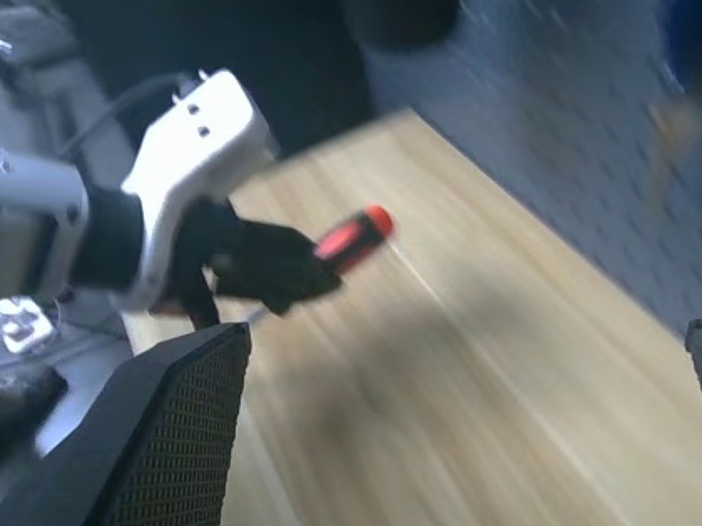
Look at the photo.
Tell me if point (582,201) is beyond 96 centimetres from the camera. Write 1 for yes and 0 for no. 0
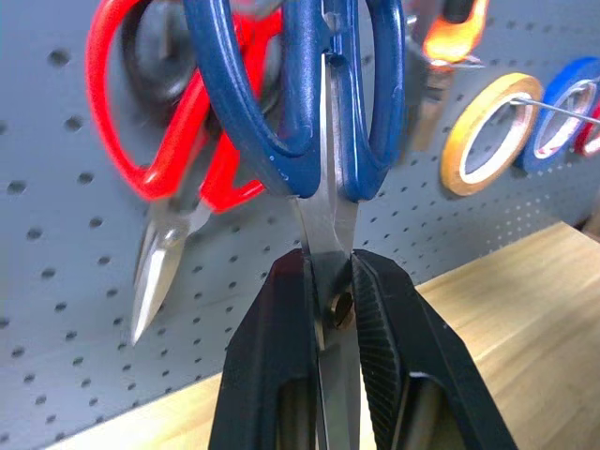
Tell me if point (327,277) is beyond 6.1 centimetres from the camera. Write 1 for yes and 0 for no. 1
